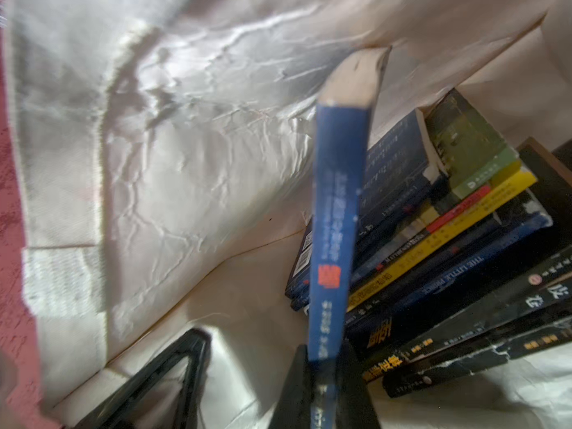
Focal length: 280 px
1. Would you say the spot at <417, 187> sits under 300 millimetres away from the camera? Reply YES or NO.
YES
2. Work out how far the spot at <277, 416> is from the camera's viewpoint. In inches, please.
The camera is 2.6 inches from the spot at <277, 416>.
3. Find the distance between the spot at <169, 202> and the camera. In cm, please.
I'd say 16.1 centimetres.
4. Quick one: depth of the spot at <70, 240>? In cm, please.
It's about 14.5 centimetres away.
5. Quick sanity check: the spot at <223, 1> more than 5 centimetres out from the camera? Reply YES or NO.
YES
